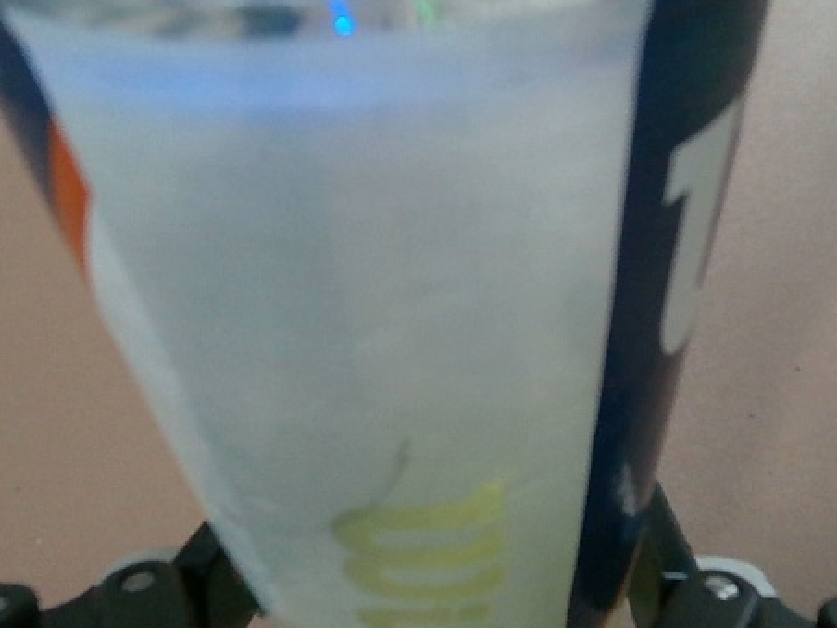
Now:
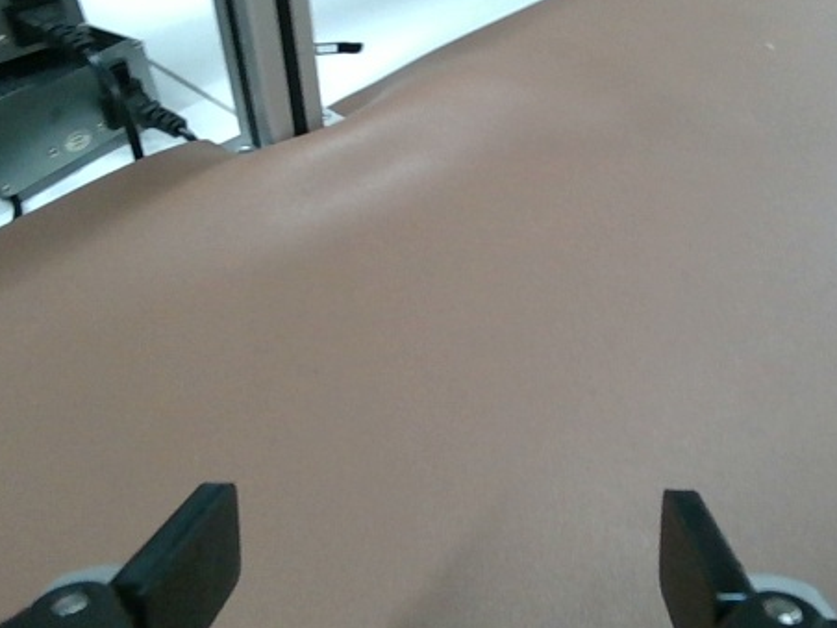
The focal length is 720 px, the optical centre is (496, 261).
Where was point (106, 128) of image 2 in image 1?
out of view
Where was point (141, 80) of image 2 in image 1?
out of view
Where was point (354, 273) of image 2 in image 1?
out of view
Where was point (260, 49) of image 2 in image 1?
out of view
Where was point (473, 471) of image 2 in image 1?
out of view
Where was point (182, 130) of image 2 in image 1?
out of view
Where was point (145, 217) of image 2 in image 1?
out of view
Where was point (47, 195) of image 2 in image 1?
out of view
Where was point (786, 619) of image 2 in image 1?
on the gripper
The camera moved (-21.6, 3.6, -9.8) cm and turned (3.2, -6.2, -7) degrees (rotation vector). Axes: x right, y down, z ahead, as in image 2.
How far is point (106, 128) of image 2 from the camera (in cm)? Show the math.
Match in image 1: out of view, so can't triangulate
Depth by eye: about 46.0 cm
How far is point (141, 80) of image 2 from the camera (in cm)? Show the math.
Match in image 1: out of view, so can't triangulate
Depth by eye: about 46.9 cm
